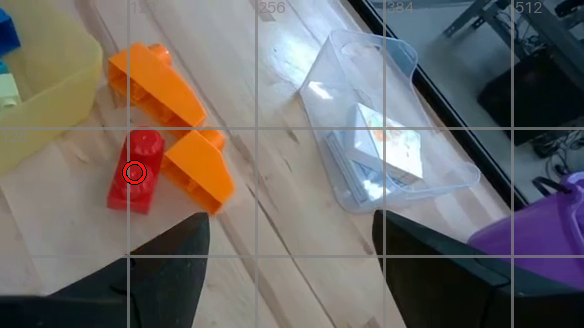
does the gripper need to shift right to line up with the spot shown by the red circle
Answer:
No
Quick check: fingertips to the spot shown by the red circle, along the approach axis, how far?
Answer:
12.2 cm
